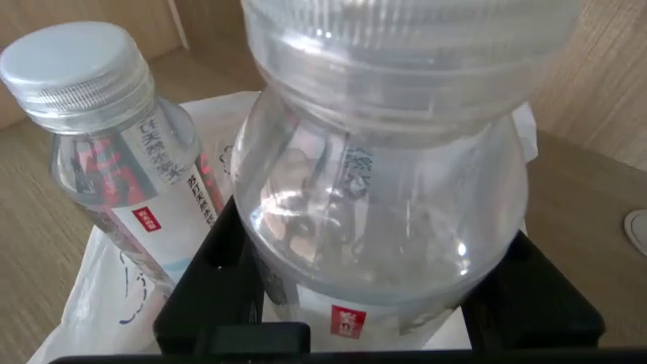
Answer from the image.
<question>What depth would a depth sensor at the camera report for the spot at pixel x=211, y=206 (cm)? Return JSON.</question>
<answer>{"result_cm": 16.2}</answer>
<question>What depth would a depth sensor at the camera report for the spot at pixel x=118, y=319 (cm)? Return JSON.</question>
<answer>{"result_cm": 17.3}</answer>
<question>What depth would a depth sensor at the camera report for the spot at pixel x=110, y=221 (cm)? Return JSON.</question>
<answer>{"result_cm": 13.1}</answer>
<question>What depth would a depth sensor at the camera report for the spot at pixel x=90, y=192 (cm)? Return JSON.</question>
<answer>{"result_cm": 12.1}</answer>
